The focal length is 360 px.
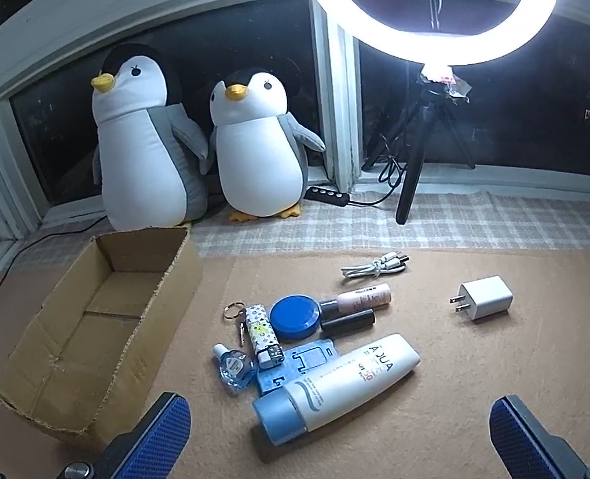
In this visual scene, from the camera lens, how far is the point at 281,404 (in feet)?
0.822

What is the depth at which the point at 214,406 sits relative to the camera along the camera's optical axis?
11.29 inches

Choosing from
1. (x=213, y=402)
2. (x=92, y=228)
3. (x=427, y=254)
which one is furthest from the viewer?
(x=92, y=228)

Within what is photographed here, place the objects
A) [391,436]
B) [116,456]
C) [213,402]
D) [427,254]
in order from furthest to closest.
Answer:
[427,254]
[213,402]
[391,436]
[116,456]

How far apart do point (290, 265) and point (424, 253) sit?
163mm

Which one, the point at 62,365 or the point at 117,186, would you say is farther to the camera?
the point at 117,186

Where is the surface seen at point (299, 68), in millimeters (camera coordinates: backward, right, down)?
(-501, -1, -262)

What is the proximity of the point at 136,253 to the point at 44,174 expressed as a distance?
0.460m

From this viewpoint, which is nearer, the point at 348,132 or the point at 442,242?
the point at 442,242

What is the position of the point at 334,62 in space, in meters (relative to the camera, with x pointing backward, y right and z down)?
(-0.441, 0.046, -0.242)

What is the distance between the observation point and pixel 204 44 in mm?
488

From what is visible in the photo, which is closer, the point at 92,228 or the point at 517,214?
the point at 517,214

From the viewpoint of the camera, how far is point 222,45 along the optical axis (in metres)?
0.488

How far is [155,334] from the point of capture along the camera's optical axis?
31.8cm

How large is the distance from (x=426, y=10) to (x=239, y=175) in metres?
0.318

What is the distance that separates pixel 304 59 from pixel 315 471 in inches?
20.39

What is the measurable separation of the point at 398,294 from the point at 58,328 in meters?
0.407

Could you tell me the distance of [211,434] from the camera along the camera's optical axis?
26.5 cm

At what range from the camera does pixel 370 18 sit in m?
0.344

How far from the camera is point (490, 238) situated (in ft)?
1.385

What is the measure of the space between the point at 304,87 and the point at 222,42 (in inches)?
5.87

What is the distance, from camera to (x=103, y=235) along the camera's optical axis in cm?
44.0

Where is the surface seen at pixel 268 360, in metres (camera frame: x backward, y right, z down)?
(-0.299, -0.024, 0.104)
